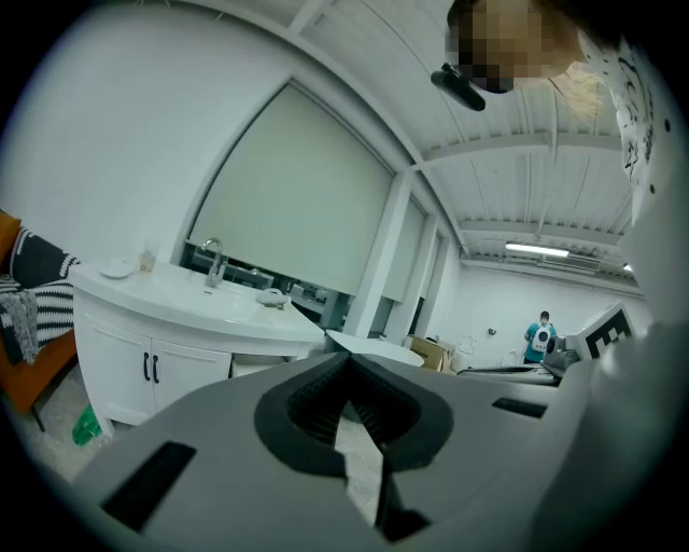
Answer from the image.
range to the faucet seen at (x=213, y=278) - 0.71 m.
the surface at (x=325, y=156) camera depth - 1.27 m.
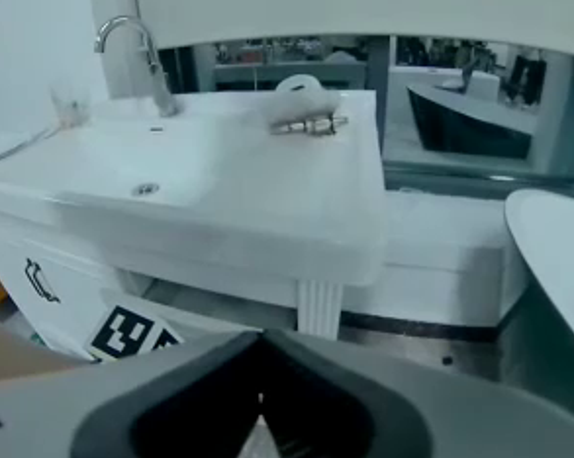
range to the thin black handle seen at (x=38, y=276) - 0.55 m.
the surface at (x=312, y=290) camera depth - 0.34 m.
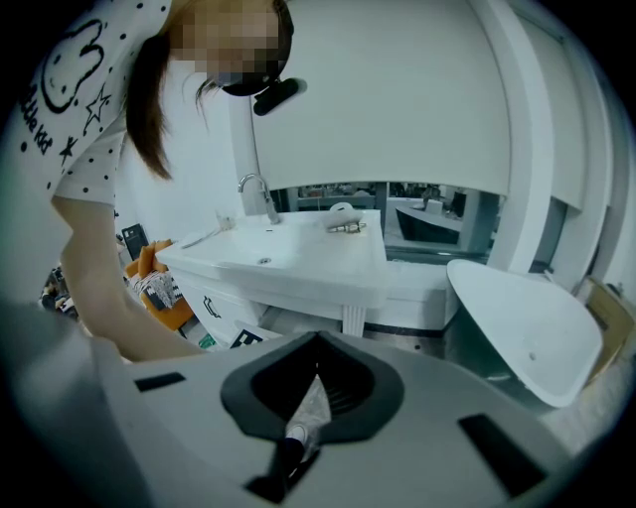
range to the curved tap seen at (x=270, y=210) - 0.68 m.
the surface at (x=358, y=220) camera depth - 0.54 m.
